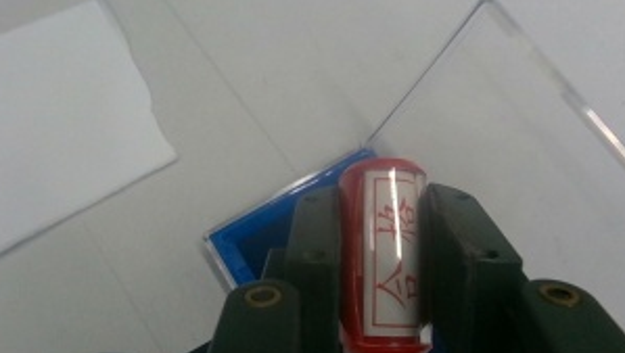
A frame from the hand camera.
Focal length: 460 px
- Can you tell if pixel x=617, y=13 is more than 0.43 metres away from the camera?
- no
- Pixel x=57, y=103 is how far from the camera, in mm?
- roughly 228 millimetres
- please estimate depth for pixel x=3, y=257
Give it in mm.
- roughly 199 millimetres
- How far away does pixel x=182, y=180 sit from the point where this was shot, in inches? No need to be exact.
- roughly 9 inches
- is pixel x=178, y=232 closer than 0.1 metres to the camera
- no
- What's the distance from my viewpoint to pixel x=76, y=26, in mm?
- roughly 246 millimetres
